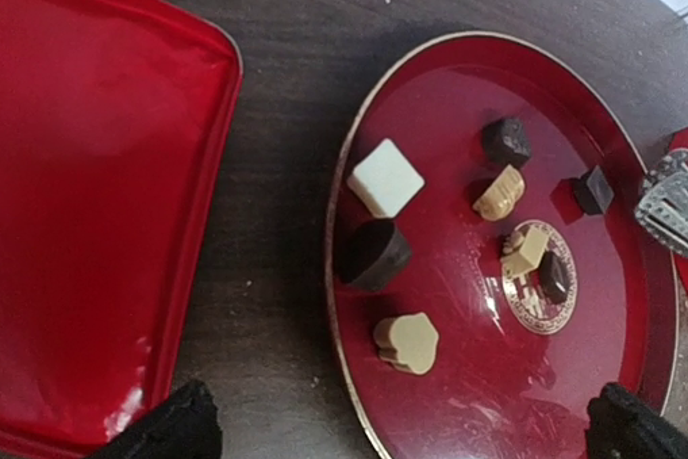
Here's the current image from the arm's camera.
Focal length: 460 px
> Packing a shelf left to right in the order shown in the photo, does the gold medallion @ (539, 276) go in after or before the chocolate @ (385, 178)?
After
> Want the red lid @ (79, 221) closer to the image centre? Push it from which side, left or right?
Left
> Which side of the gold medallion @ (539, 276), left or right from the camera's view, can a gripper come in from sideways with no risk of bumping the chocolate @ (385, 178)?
Right
